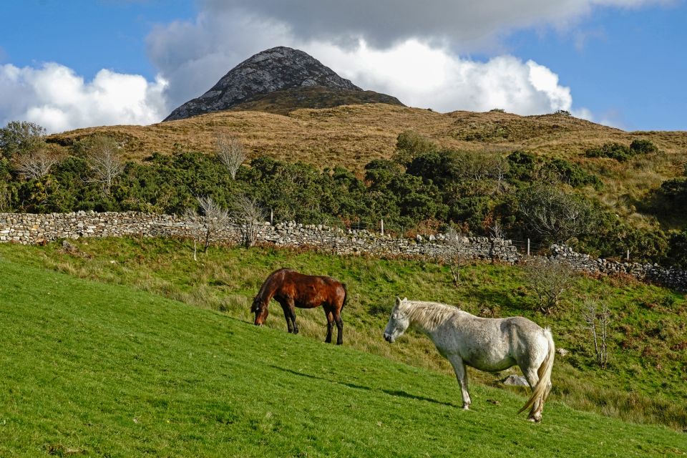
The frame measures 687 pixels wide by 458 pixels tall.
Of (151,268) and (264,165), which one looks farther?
(264,165)

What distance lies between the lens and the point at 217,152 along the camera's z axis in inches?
2741

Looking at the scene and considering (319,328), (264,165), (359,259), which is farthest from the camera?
(264,165)

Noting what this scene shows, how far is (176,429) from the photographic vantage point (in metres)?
9.12

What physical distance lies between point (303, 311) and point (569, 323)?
17.2 m

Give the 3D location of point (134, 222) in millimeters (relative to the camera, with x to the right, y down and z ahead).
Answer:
(-15912, -517, 39219)

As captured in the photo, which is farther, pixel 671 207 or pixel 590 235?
pixel 671 207

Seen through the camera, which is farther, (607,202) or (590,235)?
(607,202)

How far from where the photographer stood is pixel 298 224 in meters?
42.8

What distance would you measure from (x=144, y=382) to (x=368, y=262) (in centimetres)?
2959

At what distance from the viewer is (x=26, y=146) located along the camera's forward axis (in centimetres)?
6994

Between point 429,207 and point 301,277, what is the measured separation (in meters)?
32.6

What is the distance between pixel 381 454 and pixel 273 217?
38.8 meters

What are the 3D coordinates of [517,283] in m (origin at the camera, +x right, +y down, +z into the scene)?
(13.08, 4.13, 38.88)

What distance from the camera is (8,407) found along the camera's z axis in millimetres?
8648

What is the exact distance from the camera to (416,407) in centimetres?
1317

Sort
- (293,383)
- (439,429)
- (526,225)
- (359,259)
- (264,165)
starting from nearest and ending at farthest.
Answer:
(439,429)
(293,383)
(359,259)
(526,225)
(264,165)

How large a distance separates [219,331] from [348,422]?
10.0m

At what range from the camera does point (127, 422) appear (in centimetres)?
906

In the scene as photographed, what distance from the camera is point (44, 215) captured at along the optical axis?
36375 mm

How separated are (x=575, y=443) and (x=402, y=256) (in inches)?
1196

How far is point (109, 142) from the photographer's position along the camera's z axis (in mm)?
70750

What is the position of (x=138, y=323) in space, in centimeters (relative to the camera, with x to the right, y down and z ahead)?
(-718, 332, 1806)
